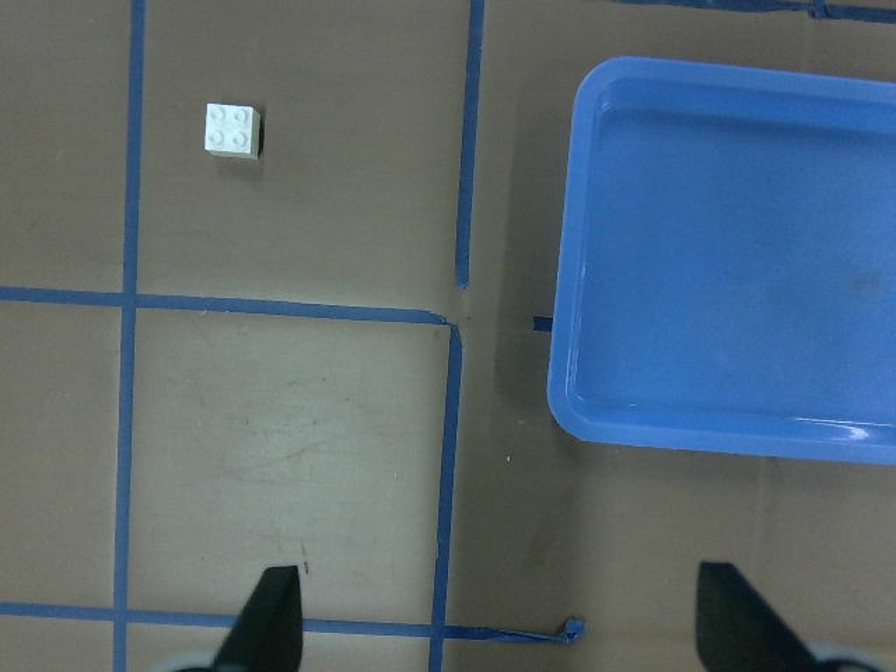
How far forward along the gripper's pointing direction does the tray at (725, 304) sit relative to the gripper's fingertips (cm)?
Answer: around 32.7 cm
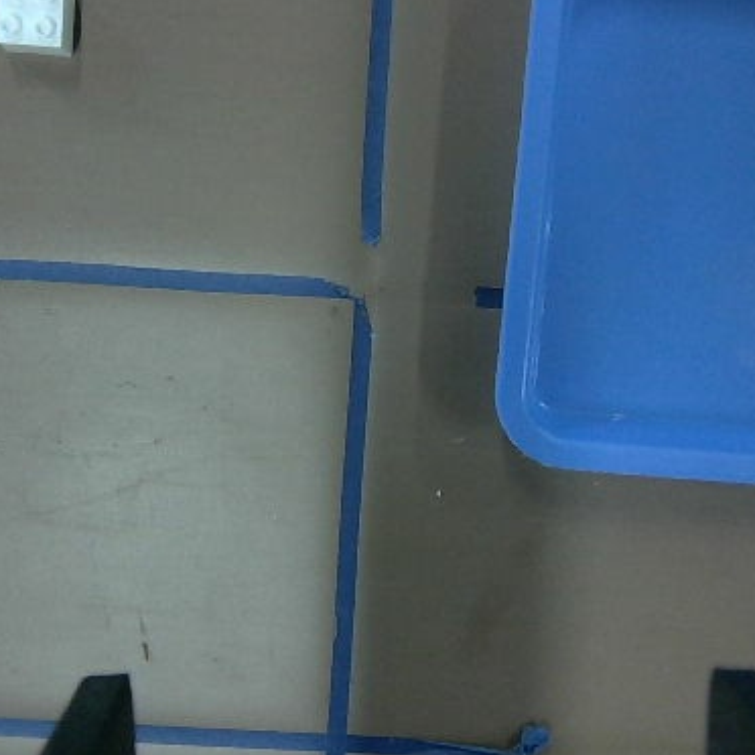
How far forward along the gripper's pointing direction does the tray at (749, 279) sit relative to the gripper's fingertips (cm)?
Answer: around 32.4 cm
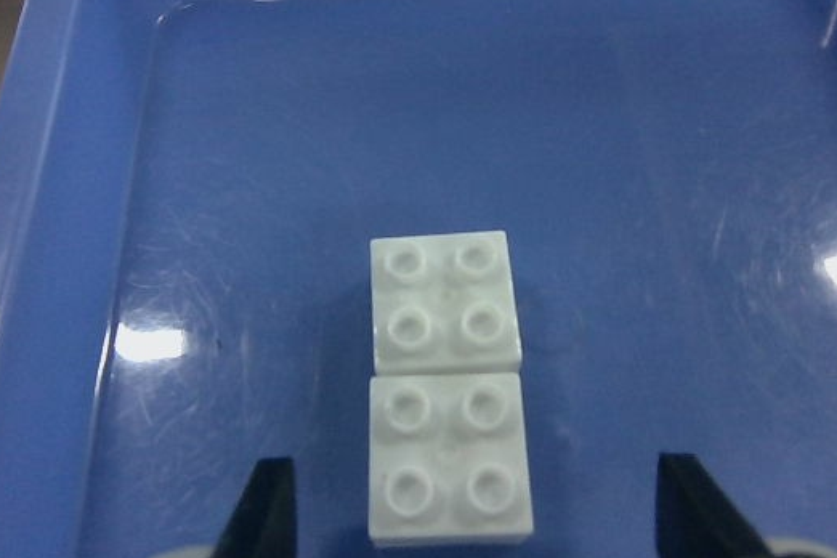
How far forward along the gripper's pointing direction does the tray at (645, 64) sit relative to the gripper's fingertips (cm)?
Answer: around 7.9 cm
